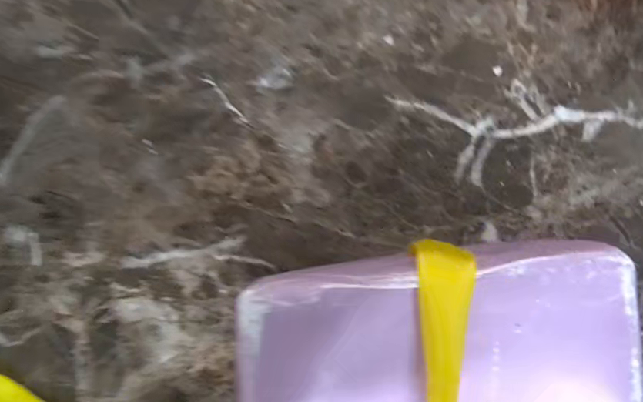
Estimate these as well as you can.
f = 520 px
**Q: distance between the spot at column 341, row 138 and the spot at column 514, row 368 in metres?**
0.13

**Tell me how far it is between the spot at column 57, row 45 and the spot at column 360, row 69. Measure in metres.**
0.13

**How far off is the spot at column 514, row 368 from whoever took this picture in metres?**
0.15

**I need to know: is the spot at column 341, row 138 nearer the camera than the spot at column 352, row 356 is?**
no

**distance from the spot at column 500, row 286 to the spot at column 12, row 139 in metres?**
0.20

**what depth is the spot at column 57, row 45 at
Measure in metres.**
0.24

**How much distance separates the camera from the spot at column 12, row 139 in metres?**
0.24

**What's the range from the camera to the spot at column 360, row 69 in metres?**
0.24

